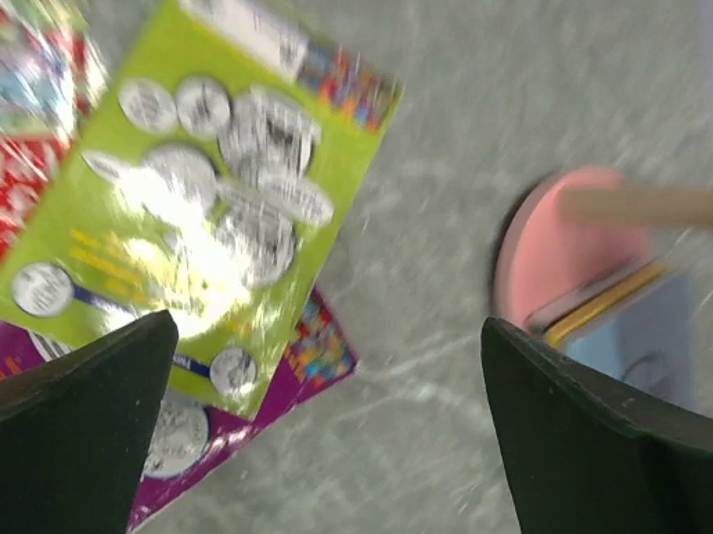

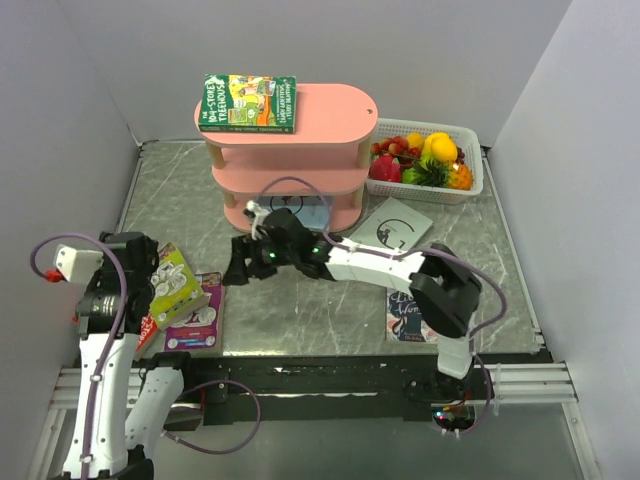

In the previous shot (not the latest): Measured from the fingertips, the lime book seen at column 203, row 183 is 14.4 centimeters away.
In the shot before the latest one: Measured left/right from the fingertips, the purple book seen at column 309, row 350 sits 1.8 centimeters to the left.
